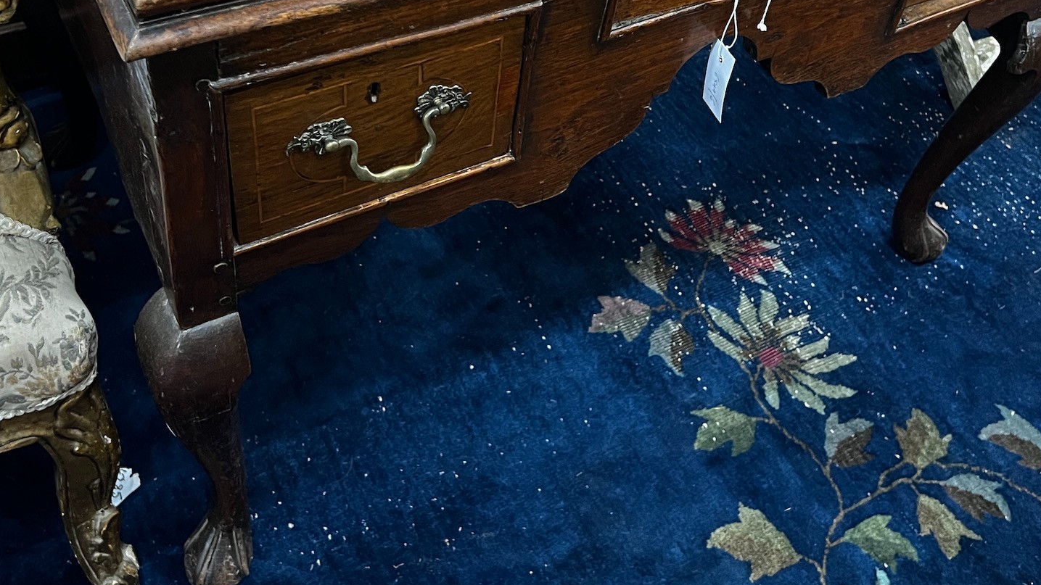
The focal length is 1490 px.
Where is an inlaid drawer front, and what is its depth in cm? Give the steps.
Position in the image: (373, 125)
Edges: (233, 180), (522, 60)
Span in pixels = √((522 − 233)² + (180 − 60)²) = 313 px
Physical span ≈ 21.1 cm
Depth = focal length × physical span ÷ span in pixels = 1490 × 21.1 ÷ 313 = 100.4 cm
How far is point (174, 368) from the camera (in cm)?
104.5
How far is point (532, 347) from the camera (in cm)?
148.4
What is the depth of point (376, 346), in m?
1.469
